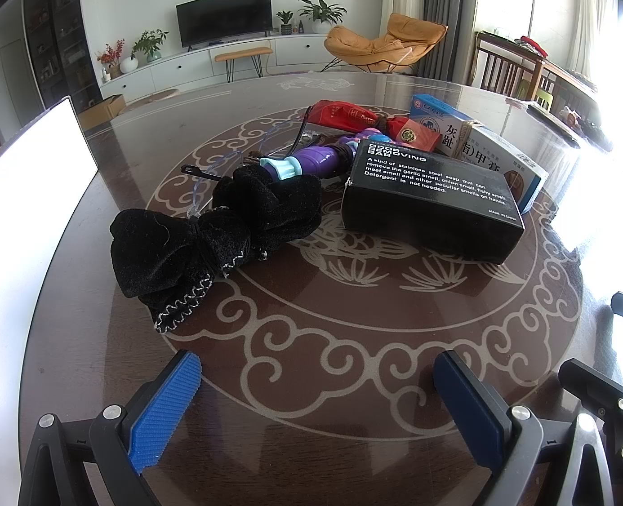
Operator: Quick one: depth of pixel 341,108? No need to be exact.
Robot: 229 millimeters.
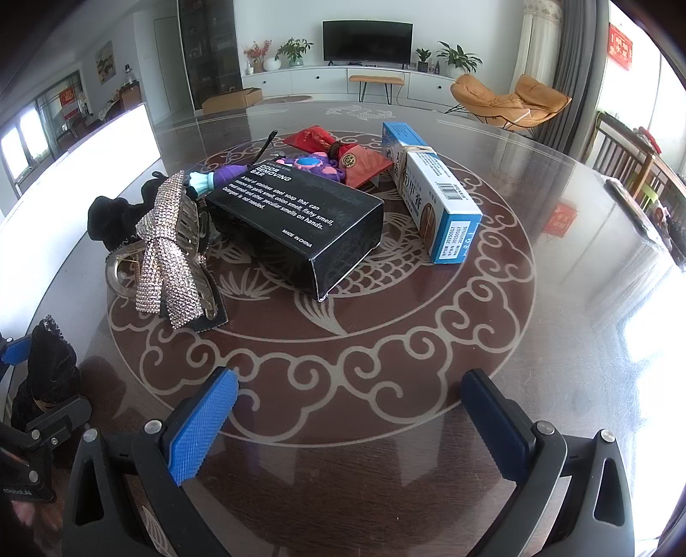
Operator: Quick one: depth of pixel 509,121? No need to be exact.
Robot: 1184 millimeters.
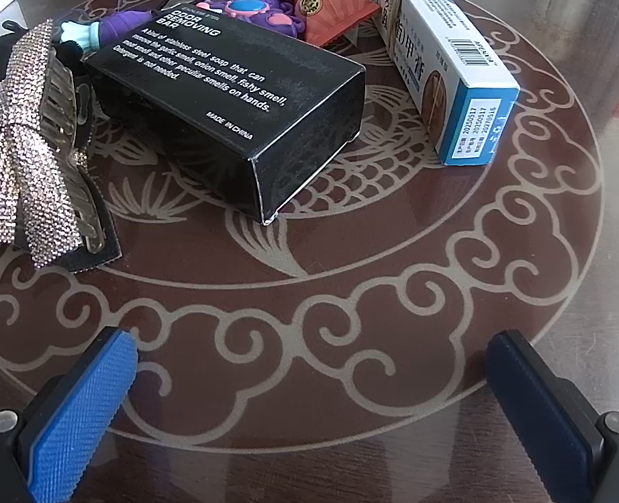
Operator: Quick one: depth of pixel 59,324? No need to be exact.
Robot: 119 millimeters.
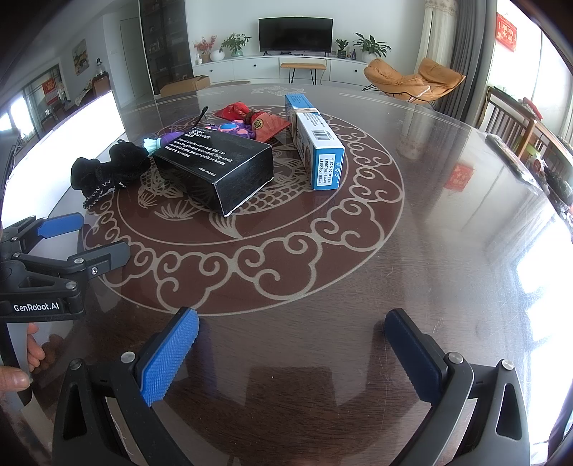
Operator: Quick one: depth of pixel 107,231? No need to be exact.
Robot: 153 millimeters.
